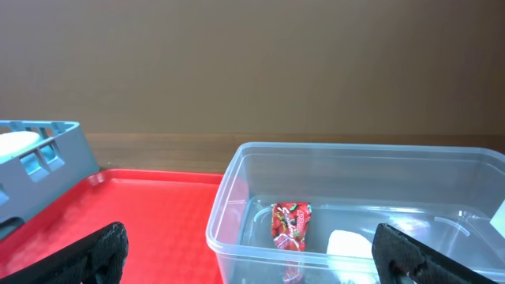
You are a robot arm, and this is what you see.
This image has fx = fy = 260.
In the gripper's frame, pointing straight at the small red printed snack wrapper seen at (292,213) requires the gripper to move down.
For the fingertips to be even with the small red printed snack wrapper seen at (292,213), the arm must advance 206 millimetres.
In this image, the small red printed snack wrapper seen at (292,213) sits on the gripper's right.
